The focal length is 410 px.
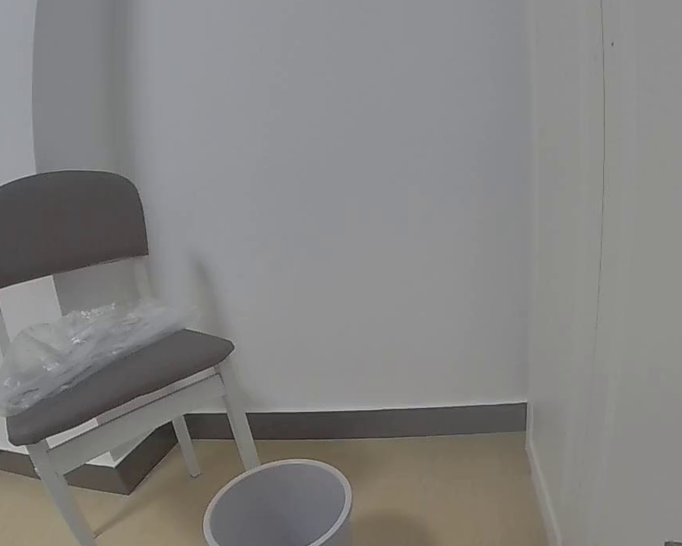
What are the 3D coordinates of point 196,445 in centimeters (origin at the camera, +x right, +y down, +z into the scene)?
(-47.5, 51.1, 122.7)

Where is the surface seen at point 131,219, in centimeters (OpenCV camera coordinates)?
(-48.3, -13.0, 94.5)

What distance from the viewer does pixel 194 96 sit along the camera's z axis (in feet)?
3.46

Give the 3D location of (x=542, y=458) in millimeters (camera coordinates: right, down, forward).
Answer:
(344, 324, 606)

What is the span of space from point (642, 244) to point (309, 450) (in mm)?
1049

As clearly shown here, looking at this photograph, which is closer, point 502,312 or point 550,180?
point 550,180

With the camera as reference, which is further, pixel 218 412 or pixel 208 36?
pixel 218 412

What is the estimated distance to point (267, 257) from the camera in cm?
108.5

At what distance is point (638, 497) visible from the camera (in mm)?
234

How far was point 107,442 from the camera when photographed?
0.58m

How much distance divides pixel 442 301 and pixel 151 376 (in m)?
0.67

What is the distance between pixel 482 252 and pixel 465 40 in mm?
497

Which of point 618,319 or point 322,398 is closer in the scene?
point 618,319

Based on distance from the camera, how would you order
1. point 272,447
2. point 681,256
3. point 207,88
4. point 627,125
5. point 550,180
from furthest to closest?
point 272,447 > point 207,88 > point 550,180 > point 627,125 > point 681,256

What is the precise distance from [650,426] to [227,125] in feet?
3.54

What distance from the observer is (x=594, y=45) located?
32.8 cm

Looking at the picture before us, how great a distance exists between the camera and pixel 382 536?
2.408 ft

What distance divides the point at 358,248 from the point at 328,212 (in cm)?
11.2

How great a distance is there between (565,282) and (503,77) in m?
0.60

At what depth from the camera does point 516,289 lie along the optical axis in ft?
3.08

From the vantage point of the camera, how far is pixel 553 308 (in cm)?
53.3

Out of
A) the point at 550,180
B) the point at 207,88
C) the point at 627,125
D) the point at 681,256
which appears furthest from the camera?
the point at 207,88

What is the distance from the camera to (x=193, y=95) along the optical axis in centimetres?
105.3
